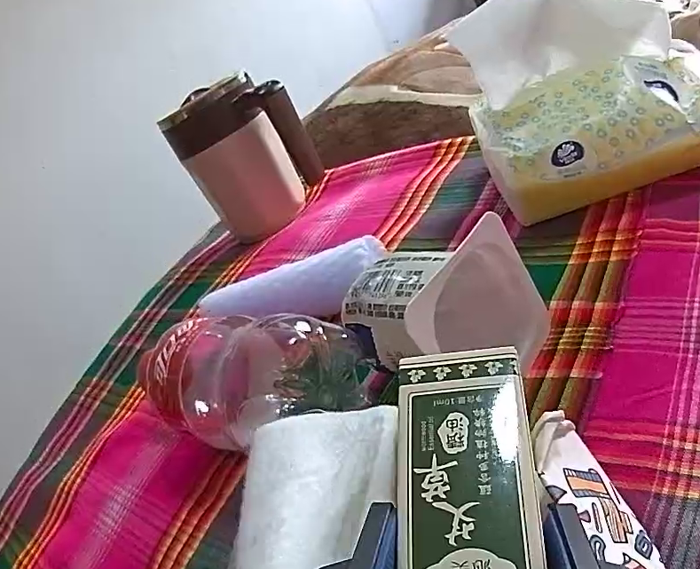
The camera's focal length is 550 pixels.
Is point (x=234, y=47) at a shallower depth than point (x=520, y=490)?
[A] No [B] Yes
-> A
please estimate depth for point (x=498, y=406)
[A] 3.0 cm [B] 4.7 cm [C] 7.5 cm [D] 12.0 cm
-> D
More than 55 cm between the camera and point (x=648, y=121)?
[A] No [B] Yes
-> A
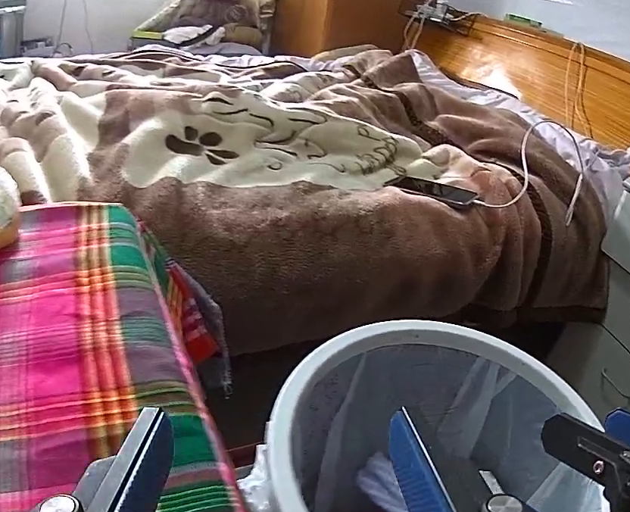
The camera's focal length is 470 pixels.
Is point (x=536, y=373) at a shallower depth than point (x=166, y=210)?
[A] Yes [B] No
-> A
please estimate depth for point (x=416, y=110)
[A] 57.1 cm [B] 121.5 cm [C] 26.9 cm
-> B
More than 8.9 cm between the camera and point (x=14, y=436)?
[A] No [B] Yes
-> B
